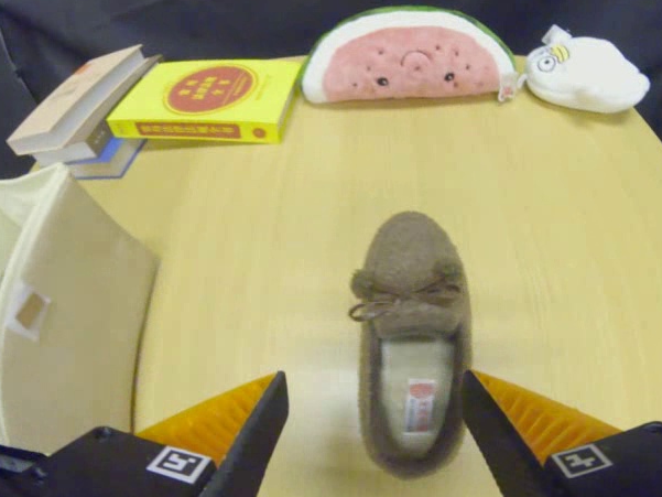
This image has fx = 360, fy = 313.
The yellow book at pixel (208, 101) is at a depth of 43.4 centimetres.
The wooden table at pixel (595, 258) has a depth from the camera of 28.8 centimetres.
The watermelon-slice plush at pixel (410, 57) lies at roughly 38.7 centimetres from the camera.
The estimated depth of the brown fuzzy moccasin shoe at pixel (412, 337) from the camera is 21.6 centimetres.
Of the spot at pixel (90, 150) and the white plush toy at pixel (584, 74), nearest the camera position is the white plush toy at pixel (584, 74).
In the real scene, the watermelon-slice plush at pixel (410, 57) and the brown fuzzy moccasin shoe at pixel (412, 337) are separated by 38.9 centimetres, point to point.
